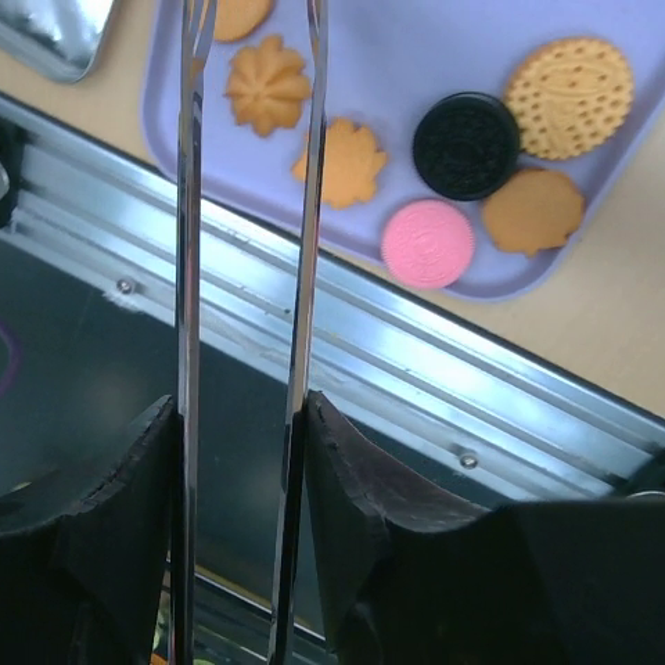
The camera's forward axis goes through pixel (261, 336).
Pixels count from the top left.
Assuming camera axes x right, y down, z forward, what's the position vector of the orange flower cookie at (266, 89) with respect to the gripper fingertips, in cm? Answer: (0.7, -13.5, 10.7)
